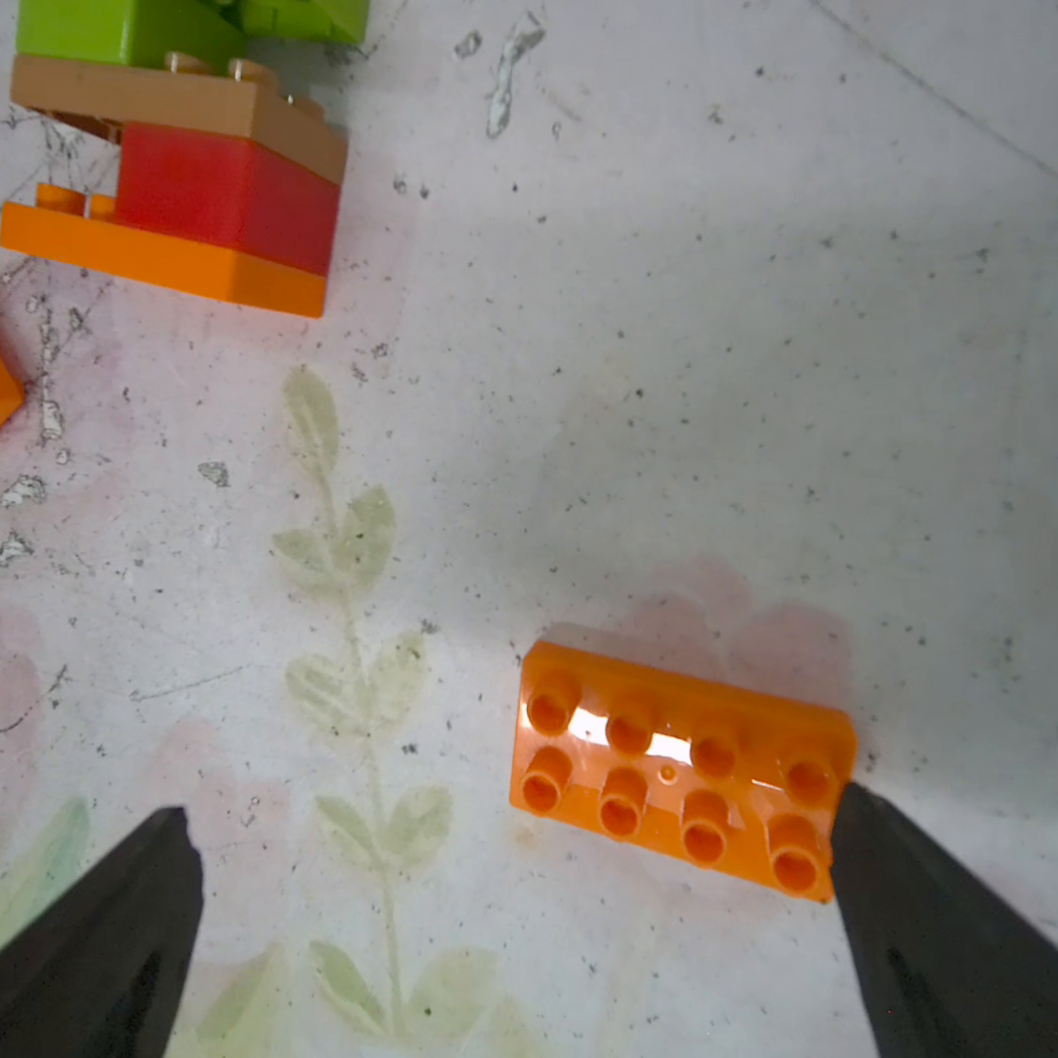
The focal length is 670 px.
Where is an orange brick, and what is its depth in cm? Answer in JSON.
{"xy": [709, 772], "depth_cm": 12.5}
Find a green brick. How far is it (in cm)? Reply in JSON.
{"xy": [105, 8], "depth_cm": 13.4}
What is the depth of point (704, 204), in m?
0.131
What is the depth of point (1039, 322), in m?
0.115
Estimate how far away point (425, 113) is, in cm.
14.8
